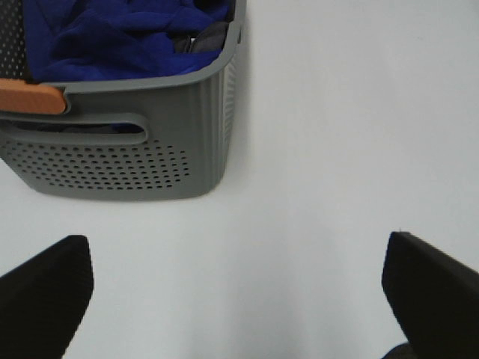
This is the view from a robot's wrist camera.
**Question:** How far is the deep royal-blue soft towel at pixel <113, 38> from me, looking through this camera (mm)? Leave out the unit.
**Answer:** 396

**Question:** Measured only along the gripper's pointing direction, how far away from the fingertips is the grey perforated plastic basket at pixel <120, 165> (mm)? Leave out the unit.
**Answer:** 226

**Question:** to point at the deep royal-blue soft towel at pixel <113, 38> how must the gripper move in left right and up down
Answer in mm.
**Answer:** left by 128, up by 56

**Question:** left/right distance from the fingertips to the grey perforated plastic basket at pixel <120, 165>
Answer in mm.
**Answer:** left by 108

